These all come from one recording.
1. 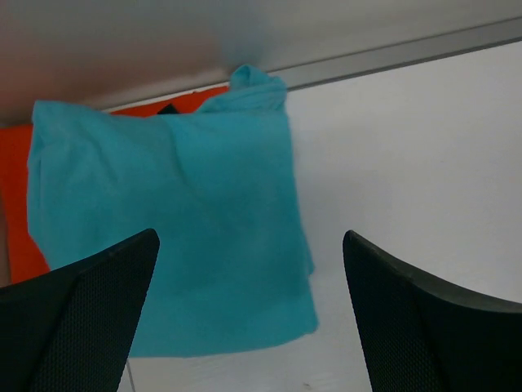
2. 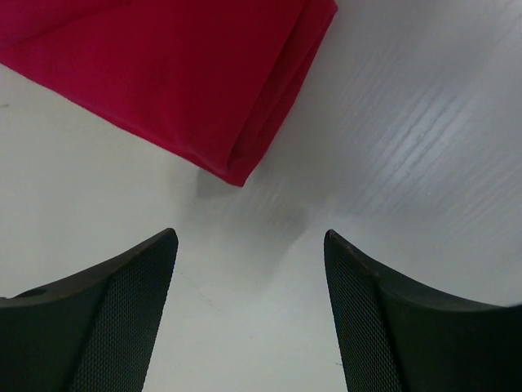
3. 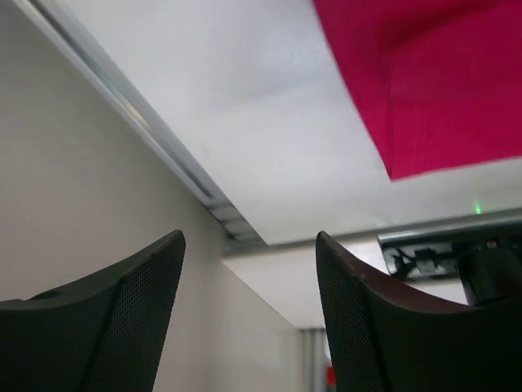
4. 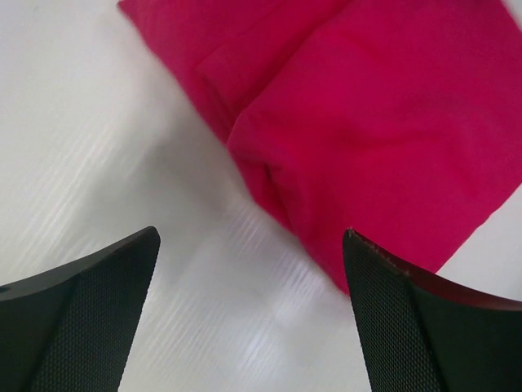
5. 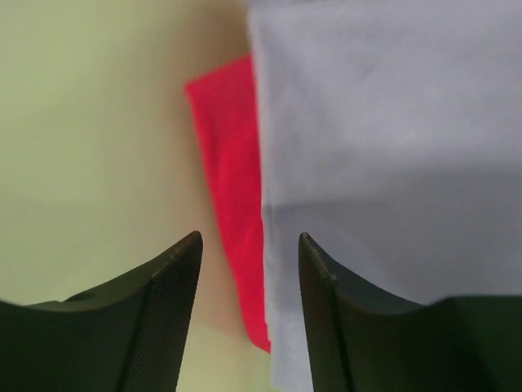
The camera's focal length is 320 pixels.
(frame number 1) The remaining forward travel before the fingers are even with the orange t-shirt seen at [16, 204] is 9 cm.
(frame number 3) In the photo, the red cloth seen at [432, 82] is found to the right of the gripper.
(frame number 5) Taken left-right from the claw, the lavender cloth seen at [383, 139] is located 7 cm right.
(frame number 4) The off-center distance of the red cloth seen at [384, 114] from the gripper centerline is 9 cm right.
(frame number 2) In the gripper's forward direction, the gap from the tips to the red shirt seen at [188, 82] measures 4 cm.
